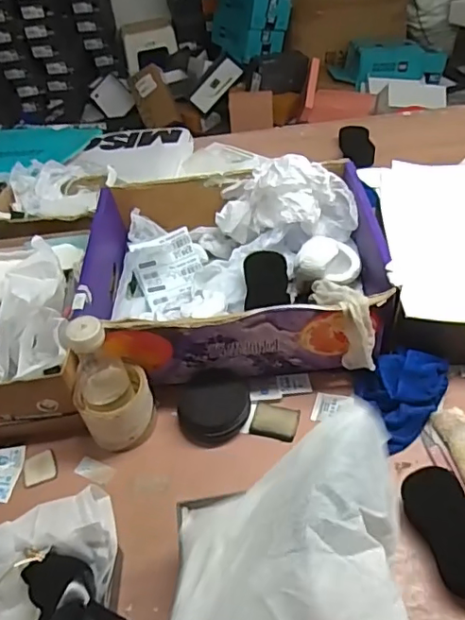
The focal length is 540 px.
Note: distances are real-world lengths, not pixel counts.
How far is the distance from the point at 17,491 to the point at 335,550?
0.476m

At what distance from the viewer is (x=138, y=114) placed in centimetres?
266.8

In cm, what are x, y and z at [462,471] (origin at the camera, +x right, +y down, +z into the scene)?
(26.4, 18.5, 61.7)

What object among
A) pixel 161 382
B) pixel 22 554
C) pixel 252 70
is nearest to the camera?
pixel 22 554

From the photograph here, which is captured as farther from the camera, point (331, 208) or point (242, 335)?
point (331, 208)

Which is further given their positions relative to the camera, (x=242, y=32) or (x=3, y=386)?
(x=242, y=32)

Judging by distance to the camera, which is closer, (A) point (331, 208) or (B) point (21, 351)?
(B) point (21, 351)

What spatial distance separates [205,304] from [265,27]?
2345 mm

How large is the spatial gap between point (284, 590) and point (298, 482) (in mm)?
79

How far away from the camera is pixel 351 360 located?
28.03 inches

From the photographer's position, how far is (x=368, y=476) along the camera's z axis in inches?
15.31

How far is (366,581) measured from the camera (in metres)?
0.329

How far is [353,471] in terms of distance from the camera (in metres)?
0.383

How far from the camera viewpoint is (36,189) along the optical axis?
0.971 m

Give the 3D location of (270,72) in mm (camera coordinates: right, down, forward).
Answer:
(173, -1070, 2447)

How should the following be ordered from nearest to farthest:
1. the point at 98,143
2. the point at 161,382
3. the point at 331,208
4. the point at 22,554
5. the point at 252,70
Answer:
the point at 22,554
the point at 161,382
the point at 331,208
the point at 98,143
the point at 252,70

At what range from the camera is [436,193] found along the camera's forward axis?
860 millimetres

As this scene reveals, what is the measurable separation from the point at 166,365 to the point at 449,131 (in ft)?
2.981

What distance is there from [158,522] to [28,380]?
0.755 feet

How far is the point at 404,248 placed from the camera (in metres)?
0.848

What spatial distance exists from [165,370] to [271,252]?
224 mm

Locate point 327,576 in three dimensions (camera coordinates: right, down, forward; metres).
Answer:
(0.057, 0.159, 0.323)

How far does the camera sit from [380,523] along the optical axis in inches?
14.95
